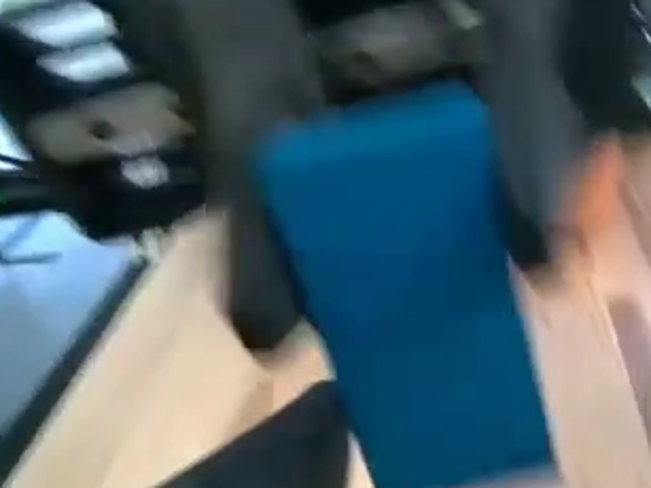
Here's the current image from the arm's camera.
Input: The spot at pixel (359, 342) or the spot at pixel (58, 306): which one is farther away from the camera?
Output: spot at pixel (58, 306)
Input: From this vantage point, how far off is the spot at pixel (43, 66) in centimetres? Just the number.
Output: 17
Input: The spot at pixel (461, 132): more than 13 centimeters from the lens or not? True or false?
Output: false
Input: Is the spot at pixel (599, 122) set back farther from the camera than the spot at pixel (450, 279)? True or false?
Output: true
